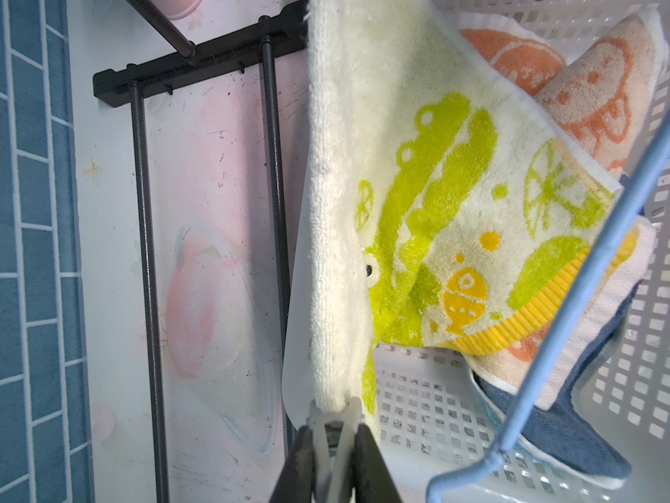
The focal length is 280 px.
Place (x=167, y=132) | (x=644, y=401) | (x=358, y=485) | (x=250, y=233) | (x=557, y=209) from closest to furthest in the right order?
1. (x=358, y=485)
2. (x=557, y=209)
3. (x=644, y=401)
4. (x=250, y=233)
5. (x=167, y=132)

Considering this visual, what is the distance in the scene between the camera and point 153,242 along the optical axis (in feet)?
1.175

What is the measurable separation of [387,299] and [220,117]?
10.85 inches

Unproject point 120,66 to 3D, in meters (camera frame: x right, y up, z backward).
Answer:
(-0.280, 0.225, -0.381)

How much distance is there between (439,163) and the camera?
0.636 ft

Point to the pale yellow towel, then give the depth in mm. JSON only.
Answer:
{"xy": [419, 196], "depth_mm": 201}

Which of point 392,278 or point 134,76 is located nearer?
point 392,278

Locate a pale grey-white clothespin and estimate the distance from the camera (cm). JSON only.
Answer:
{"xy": [346, 428], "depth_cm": 8.4}

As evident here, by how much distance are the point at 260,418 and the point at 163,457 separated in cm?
14.5

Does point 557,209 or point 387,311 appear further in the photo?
point 387,311

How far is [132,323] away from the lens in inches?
14.44

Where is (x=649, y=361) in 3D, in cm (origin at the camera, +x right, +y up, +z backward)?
(24.2, -7.9, -21.3)

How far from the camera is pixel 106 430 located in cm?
37.7

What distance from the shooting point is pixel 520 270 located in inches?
7.05

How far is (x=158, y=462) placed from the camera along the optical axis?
33.4 centimetres

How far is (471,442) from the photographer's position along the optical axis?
0.188m

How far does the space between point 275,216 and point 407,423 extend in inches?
8.58

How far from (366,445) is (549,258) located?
165 mm

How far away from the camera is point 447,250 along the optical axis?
0.645 feet
